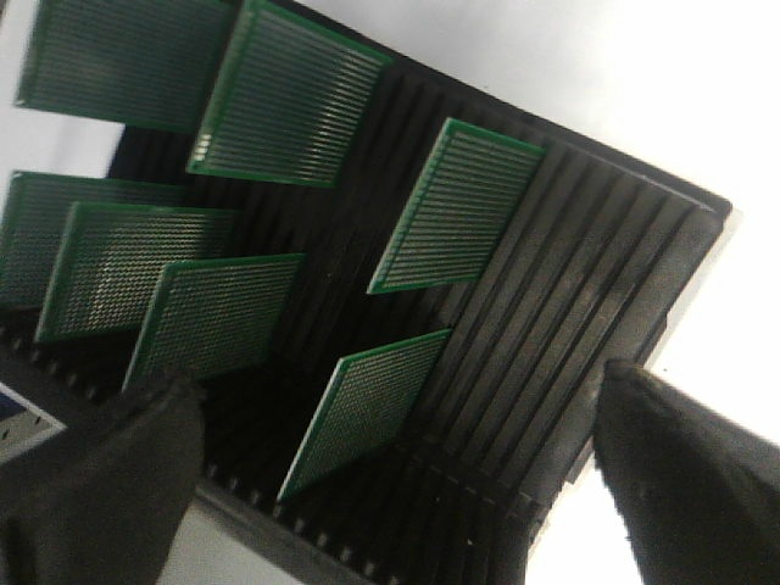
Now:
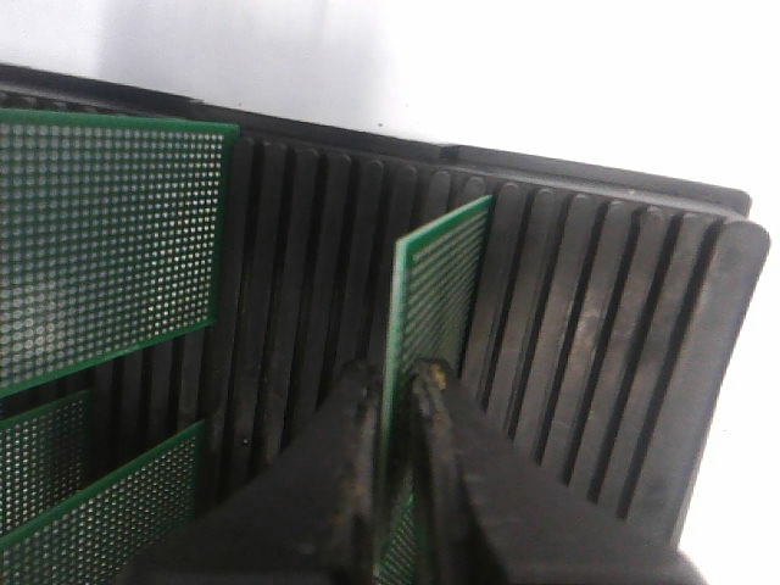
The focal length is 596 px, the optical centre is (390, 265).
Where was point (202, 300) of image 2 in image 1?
[334, 168]
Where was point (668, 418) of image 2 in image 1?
[619, 334]
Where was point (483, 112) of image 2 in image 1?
[557, 96]
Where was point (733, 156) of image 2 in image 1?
[728, 173]
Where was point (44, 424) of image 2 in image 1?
[206, 221]
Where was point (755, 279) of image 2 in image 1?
[705, 252]
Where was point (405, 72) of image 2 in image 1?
[510, 53]
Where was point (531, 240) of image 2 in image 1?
[561, 186]
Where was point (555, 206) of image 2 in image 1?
[583, 167]
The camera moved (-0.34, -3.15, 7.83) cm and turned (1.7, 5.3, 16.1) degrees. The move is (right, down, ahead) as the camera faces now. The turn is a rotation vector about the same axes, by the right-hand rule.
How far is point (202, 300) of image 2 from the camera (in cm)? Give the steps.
Match in image 1: (334, 168)
Lens distortion: small
Corrected for the turn = (334, 168) rotated by (-1.7, -5.3, -16.1) degrees = (256, 212)
Parallax in y = 212 − 300 = -88 px
Pixels from centre = 212 − 265 = -53 px
Depth = (focal length × move down − pixels from centre × move ahead) / parallax = (596 × (-3.15) − (-53) × 7.83) / (-88) = (-1877.4 − (-414.99)) / (-88) = -1462.41 / (-88) = 16.6 cm
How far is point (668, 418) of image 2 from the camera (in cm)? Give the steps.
Match in image 1: (619, 334)
Lens distortion: small
Corrected for the turn = (619, 334) rotated by (-1.7, -5.3, -16.1) degrees = (571, 292)
Parallax in y = 292 − 418 = -126 px
Pixels from centre = 292 − 265 = 27 px
Depth = (focal length × move down − pixels from centre × move ahead) / parallax = (596 × (-3.15) − 27 × 7.83) / (-126) = (-1877.4 − 211.41) / (-126) = -2088.81 / (-126) = 16.6 cm
